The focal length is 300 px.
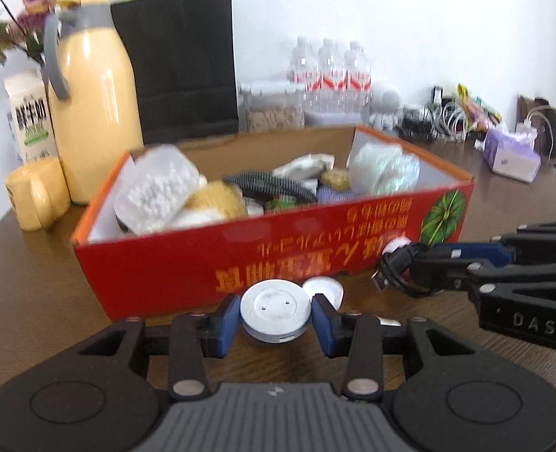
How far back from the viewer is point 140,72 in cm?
43.5

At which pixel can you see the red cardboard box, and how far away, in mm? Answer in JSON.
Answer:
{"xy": [183, 263], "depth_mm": 179}

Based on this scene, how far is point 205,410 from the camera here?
0.05m

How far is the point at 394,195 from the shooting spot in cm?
20.3

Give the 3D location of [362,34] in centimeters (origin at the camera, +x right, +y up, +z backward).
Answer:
(20.4, 46.1, -59.1)

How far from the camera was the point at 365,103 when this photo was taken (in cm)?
63.2

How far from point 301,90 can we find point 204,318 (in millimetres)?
480

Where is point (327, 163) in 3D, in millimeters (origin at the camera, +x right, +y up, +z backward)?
(51, 64, -299)

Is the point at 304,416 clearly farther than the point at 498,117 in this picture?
No

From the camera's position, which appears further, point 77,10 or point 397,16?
point 397,16

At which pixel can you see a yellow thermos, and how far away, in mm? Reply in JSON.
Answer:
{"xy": [92, 120], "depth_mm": 324}

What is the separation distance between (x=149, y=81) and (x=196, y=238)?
0.42 metres

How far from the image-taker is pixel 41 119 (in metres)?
0.37

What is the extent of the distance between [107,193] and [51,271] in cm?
11.2

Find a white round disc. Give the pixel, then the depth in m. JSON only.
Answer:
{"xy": [274, 306], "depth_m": 0.151}

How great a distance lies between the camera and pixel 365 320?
0.325 feet

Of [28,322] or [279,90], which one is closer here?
[28,322]

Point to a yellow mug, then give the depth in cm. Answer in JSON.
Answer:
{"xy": [36, 196], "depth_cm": 27.3}

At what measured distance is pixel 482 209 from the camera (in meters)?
0.33

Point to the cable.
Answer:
(392,270)

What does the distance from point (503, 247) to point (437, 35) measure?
2.594 ft

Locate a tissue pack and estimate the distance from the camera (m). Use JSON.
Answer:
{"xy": [511, 156], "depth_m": 0.430}

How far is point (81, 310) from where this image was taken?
198 mm
